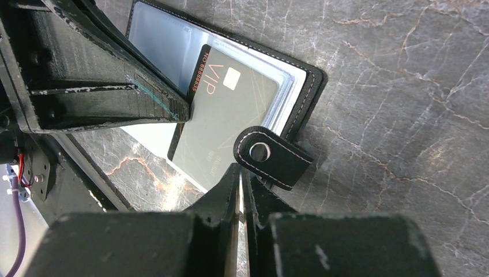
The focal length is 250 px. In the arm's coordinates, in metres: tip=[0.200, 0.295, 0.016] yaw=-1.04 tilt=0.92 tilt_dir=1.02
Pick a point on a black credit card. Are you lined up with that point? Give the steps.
Black credit card: pixel (231, 93)
Where the gripper would land if it went straight down: (248, 165)
Error right in the image ~ -0.006 m
Error up in the image ~ 0.044 m
Image right, in the arm's axes = (cos(yaw), sin(yaw)) = (cos(-1.04), sin(-1.04)) = (0.506, -0.862)
Image up, in the arm's axes = (-sin(yaw), cos(yaw)) = (0.862, 0.506)
Move = error right * image right + error up * image up = -0.006 * (0.506, -0.862) + 0.044 * (0.862, 0.506) = (0.035, 0.027) m
Goal = tip + move = (0.200, 0.295) + (0.035, 0.027) = (0.235, 0.322) m
Length of the move = sqrt(0.035**2 + 0.027**2) = 0.044 m
Lined up (within 0.02 m)? 0.044 >= 0.02, so no
